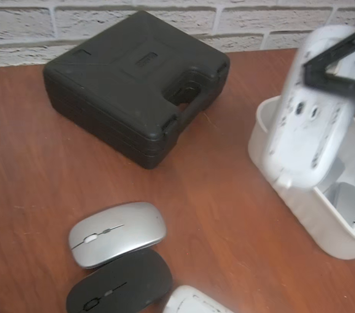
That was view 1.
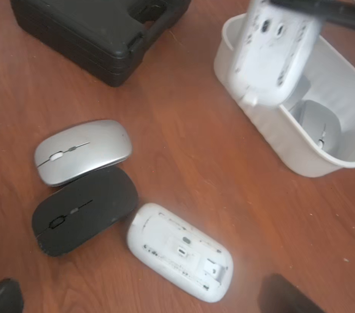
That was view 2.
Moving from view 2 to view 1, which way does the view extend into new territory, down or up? Up
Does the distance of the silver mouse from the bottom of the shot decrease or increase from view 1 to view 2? Increase
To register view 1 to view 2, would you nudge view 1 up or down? Up
